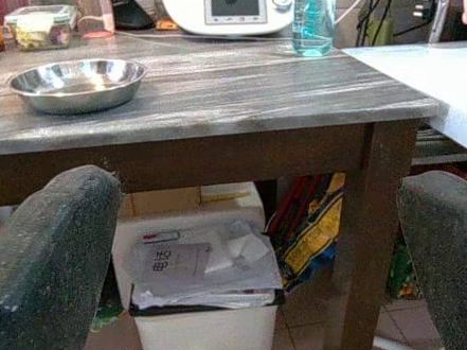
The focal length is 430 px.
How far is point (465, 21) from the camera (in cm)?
79.5
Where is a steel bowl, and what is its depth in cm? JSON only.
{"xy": [52, 83], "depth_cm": 54.6}
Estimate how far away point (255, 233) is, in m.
1.018
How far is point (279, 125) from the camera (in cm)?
47.3
